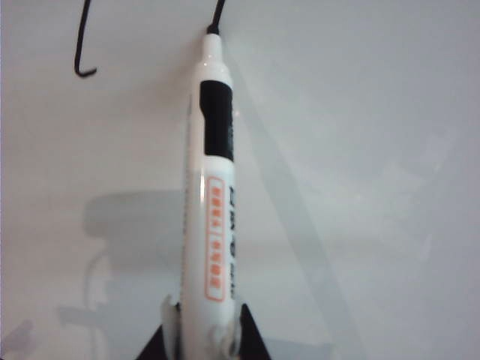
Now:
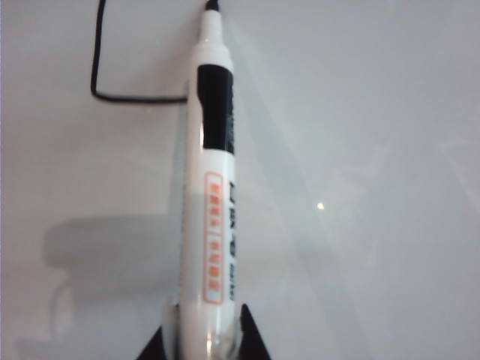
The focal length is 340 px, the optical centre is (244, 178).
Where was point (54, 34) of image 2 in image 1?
out of view
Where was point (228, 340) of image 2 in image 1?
moved
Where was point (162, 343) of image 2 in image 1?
on the gripper
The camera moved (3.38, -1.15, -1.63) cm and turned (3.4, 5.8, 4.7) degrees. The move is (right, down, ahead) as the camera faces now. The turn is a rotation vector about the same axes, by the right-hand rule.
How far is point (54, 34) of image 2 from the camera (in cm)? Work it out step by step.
Same point in image 1: out of view, so can't triangulate
Depth by eye ≈ 14.0 cm
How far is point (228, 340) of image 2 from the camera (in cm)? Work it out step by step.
Same point in image 1: it moved, so can't triangulate
Depth by eye ≈ 8.4 cm
